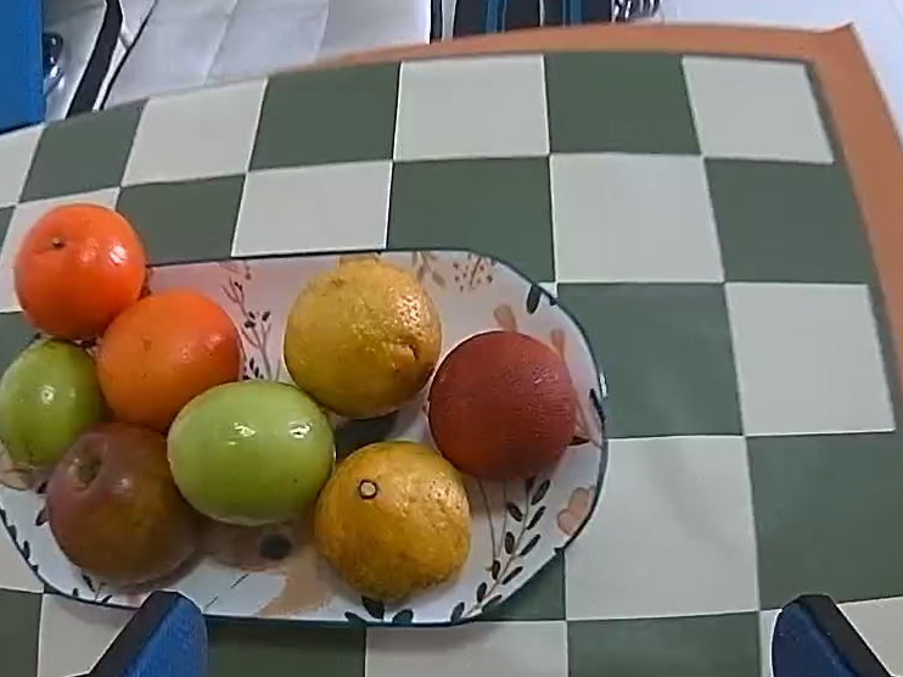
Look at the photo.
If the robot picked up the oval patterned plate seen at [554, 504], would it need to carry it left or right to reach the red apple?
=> Left
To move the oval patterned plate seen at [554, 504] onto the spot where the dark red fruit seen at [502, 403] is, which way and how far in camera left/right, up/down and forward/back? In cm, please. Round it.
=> 2 cm left; 4 cm up; 2 cm back
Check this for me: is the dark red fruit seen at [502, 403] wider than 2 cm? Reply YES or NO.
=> YES
